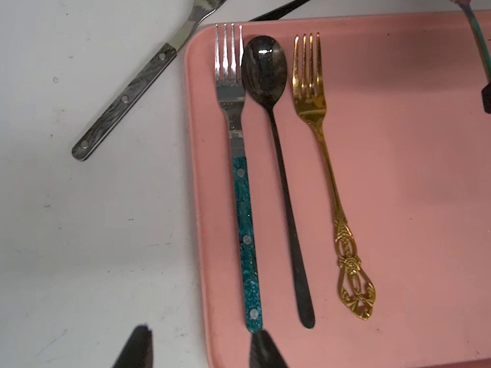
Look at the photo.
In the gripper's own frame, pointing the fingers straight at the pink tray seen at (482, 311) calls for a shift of 20.0 cm right and 11.6 cm down.
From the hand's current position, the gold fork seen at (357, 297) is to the right.
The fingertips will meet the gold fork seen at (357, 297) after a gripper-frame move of 10.8 cm right, 10.3 cm down and 10.5 cm forward.
